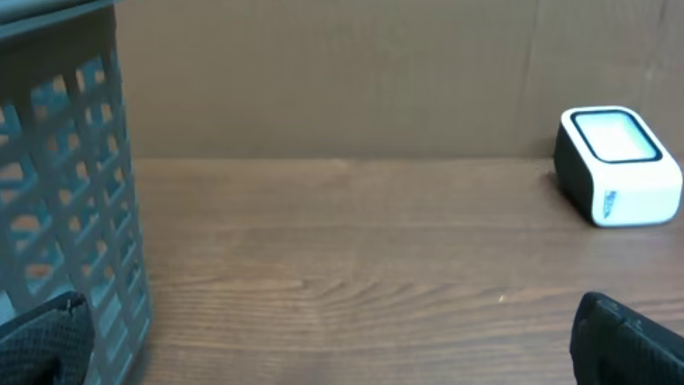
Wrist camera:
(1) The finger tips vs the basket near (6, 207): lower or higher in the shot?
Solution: lower
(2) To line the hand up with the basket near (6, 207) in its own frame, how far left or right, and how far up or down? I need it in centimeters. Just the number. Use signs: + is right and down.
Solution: [-12.8, 2.6]
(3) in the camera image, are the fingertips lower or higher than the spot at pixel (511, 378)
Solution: higher
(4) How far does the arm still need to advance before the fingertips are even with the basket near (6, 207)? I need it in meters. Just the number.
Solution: 0.084
